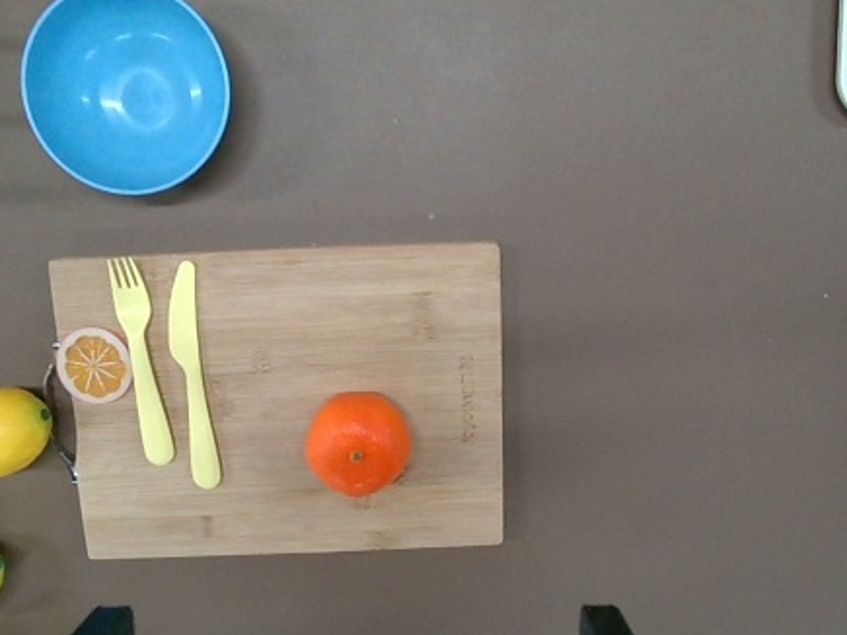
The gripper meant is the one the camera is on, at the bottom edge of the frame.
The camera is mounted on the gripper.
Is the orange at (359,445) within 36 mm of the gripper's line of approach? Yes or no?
no
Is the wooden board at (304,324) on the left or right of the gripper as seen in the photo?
left
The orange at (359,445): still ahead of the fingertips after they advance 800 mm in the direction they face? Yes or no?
no
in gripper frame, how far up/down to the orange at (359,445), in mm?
down 43 mm
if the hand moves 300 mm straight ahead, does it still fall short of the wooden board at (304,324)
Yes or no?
yes
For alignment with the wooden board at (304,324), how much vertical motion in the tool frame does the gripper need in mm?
up 37 mm
